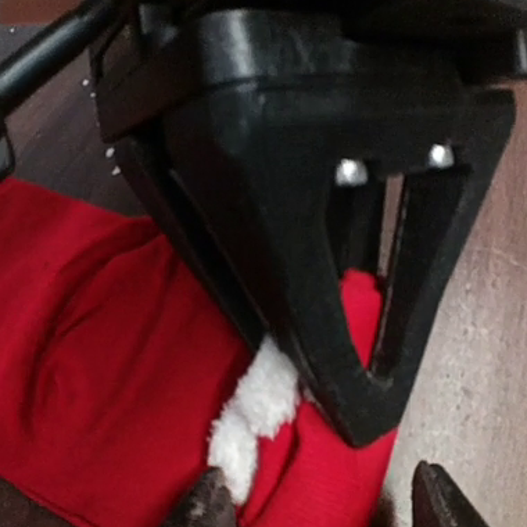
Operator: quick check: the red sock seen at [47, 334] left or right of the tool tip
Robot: left
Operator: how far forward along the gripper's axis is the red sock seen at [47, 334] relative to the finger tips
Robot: about 1.1 in
